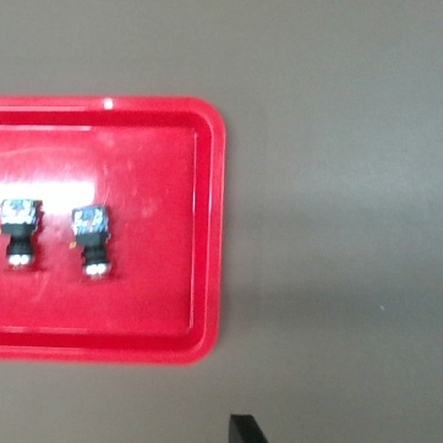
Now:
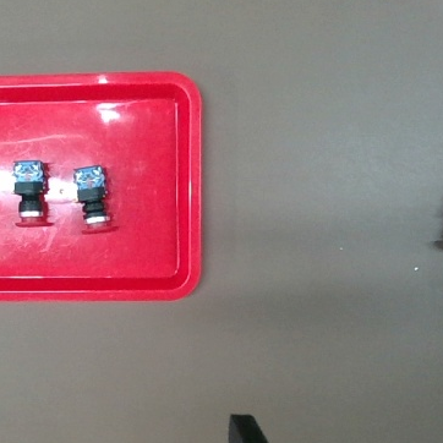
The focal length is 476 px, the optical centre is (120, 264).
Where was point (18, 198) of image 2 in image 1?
[7, 240]
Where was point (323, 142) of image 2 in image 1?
[367, 184]
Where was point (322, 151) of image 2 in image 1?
[365, 194]
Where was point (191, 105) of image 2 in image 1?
[213, 139]
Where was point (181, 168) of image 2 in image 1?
[199, 210]
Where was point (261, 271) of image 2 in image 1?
[288, 331]
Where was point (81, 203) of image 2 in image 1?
[79, 248]
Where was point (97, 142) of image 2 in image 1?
[100, 176]
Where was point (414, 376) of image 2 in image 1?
out of view
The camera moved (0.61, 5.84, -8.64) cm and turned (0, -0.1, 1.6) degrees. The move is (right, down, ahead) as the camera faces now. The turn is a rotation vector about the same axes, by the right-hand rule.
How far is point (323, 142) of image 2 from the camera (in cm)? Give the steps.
Same point in image 1: (367, 184)
Lens distortion: small
Corrected for the turn = (367, 184) rotated by (0, 0.1, -1.6) degrees = (366, 177)
Shift in x = 366 − 323 = 43 px
Pixels from centre = 366 − 120 = 246 px
Depth = (focal length × move right − pixels from centre × move ahead) ÷ shift = (476 × 0.61 − 246 × (-8.64)) ÷ 43 = (290.36 − (-2125.44)) ÷ 43 = 2415.8 ÷ 43 = 56.2 cm
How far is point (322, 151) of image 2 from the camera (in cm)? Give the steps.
Same point in image 1: (365, 194)
Lens distortion: small
Corrected for the turn = (365, 194) rotated by (0, 0.1, -1.6) degrees = (364, 187)
Shift in x = 364 − 322 = 42 px
Pixels from centre = 364 − 120 = 244 px
Depth = (focal length × move right − pixels from centre × move ahead) ÷ shift = (476 × 0.61 − 244 × (-8.64)) ÷ 42 = (290.36 − (-2108.16)) ÷ 42 = 2398.52 ÷ 42 = 57.1 cm
